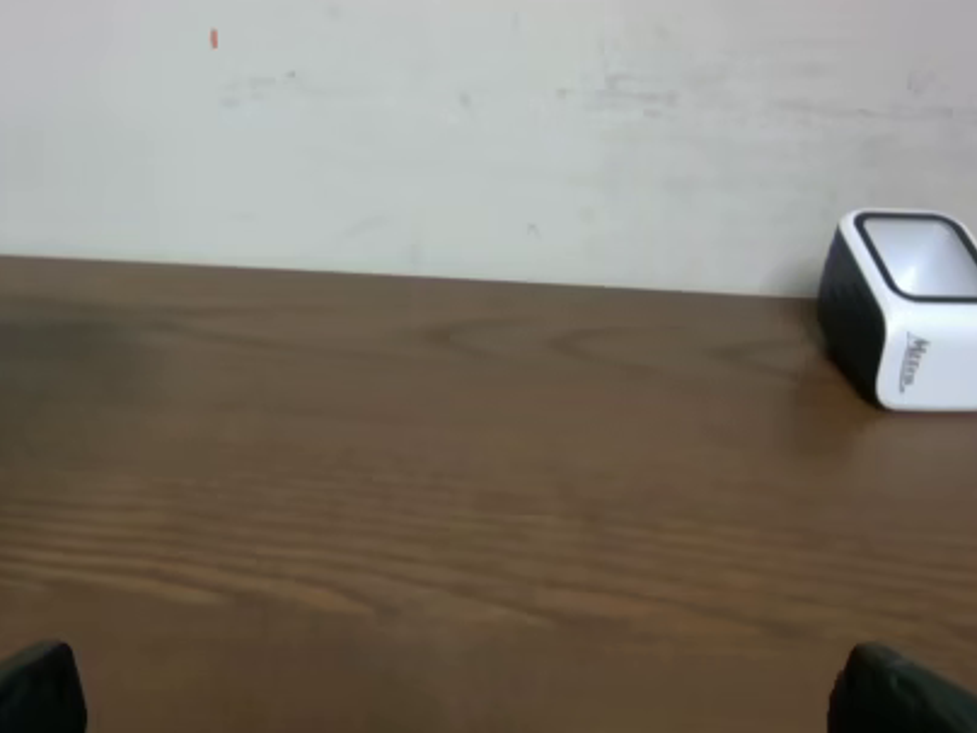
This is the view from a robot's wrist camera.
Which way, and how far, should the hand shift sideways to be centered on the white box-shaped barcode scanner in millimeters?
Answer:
Looks like 264 millimetres right.
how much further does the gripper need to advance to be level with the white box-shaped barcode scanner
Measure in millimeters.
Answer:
345 millimetres along the approach axis.
